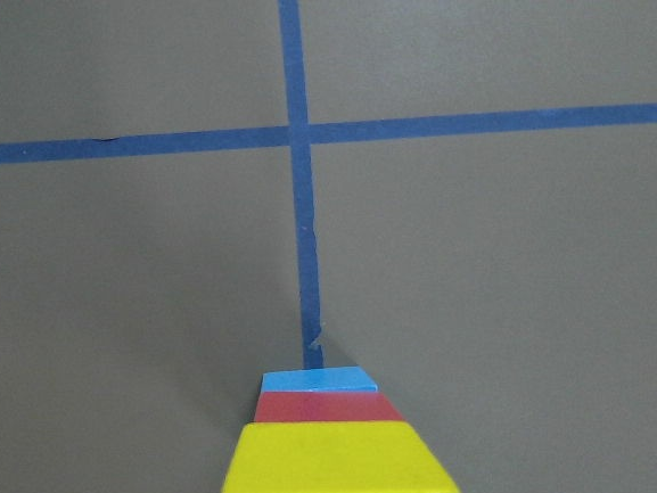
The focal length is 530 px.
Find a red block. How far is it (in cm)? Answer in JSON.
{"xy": [278, 407], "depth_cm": 19.9}
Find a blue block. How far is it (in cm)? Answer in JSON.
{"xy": [344, 378], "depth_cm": 23.7}
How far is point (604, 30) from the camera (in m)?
0.266
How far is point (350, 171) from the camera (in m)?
0.265
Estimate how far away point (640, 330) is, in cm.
26.7
